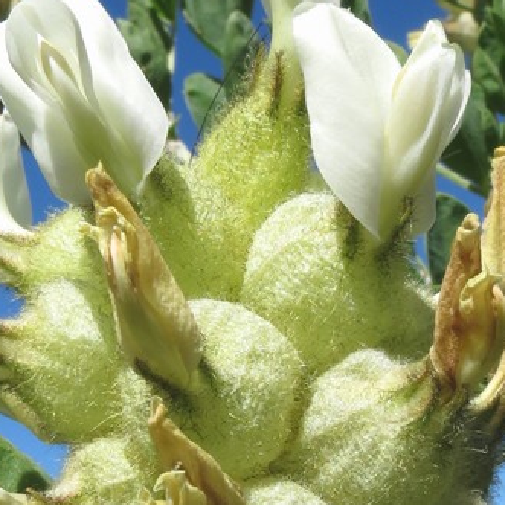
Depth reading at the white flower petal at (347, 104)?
11.7 cm
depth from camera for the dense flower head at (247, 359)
11.5 cm
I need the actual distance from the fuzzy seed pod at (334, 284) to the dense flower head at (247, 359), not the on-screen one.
0.9 cm
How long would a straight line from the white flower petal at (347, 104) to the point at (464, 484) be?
2.9 cm
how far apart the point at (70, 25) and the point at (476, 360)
3.9 cm
